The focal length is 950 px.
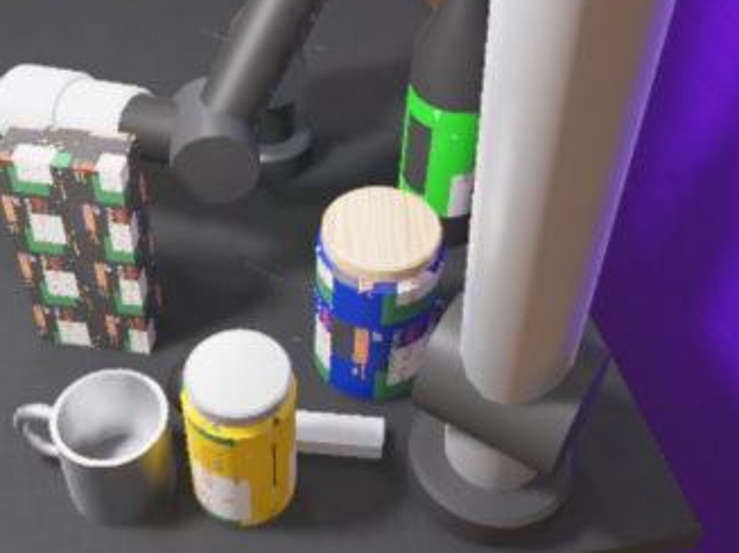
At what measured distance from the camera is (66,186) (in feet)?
2.04

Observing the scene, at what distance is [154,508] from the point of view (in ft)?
2.15

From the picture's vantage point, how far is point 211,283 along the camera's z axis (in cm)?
80.5

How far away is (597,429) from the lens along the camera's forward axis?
2.393 ft

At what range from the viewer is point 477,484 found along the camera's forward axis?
649mm

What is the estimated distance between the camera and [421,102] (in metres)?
0.75

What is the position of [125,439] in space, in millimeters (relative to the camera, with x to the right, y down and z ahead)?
(-178, 118, 693)

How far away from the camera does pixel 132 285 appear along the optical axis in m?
0.69

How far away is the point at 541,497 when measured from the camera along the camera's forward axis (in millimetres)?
648

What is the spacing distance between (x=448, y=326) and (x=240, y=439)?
143 millimetres

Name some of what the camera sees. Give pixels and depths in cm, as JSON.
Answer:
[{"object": "block", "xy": [340, 434], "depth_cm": 69.5}, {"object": "box", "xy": [82, 233], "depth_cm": 65.5}, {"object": "mug", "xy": [109, 432], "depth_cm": 68.7}, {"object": "jar", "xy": [376, 292], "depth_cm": 63.9}]

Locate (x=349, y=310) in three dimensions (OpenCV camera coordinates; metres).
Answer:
(-0.014, 0.023, 0.659)
